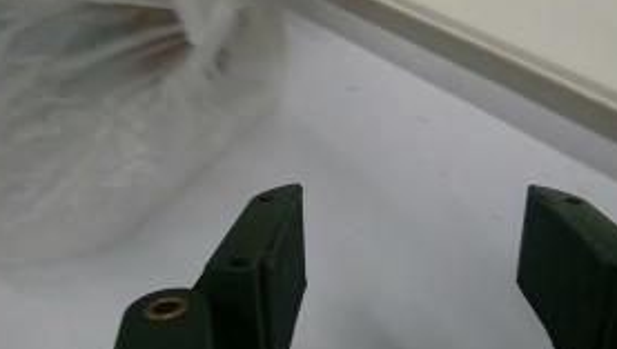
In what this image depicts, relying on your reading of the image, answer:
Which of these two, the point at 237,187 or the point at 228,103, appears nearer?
the point at 237,187

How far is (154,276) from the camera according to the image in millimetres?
166

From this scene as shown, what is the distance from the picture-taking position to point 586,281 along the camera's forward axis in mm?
70

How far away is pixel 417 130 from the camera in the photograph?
188 millimetres

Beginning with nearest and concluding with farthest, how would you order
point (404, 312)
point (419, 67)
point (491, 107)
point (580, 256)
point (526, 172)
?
point (580, 256) < point (404, 312) < point (526, 172) < point (491, 107) < point (419, 67)

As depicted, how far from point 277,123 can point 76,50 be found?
8.7 centimetres

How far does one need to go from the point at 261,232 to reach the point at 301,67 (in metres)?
0.147

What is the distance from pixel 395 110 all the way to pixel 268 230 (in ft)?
0.406

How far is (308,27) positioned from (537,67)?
109 millimetres

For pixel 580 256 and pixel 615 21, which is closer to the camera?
pixel 580 256

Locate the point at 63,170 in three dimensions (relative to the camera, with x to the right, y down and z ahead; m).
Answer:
(-0.091, -0.001, 0.196)

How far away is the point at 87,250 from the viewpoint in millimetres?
179

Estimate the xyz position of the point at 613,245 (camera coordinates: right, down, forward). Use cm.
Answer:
(4.8, 1.1, 7.0)

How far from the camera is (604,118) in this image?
0.177 metres

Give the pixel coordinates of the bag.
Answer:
(45, 83)

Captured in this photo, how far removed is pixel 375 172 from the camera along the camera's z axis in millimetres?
178

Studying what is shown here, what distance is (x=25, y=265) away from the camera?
0.181 meters

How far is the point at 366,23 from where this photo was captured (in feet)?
0.768
